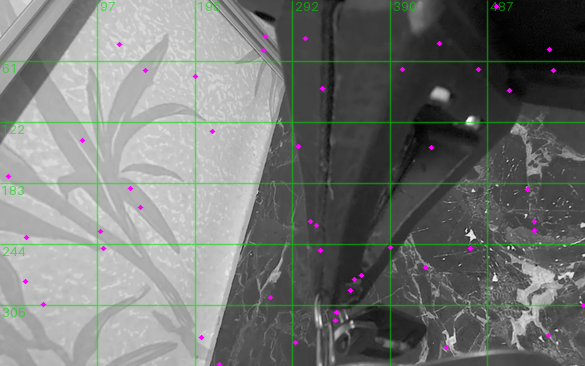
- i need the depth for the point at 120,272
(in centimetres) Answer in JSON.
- {"result_cm": 50.6}
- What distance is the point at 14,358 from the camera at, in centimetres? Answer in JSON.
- {"result_cm": 40.7}
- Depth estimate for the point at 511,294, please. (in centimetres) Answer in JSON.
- {"result_cm": 29.1}
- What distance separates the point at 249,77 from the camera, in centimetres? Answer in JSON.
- {"result_cm": 77.2}
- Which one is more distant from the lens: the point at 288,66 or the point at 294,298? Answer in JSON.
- {"result": "point at 294,298"}
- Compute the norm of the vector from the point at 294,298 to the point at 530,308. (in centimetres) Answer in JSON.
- {"result_cm": 29.2}
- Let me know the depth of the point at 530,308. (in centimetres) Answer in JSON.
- {"result_cm": 27.5}
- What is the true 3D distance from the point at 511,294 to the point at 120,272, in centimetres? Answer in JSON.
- {"result_cm": 50.3}
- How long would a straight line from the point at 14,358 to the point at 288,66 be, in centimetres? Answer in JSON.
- {"result_cm": 49.8}
